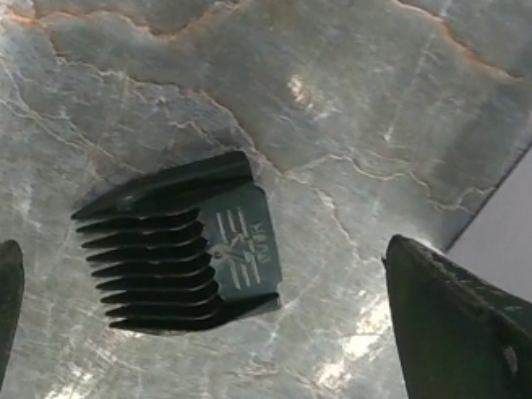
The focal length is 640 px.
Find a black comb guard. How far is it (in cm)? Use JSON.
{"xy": [184, 244], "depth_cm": 17.1}
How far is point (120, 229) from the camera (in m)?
0.17
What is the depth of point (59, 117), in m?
0.17
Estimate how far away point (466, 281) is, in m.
0.12
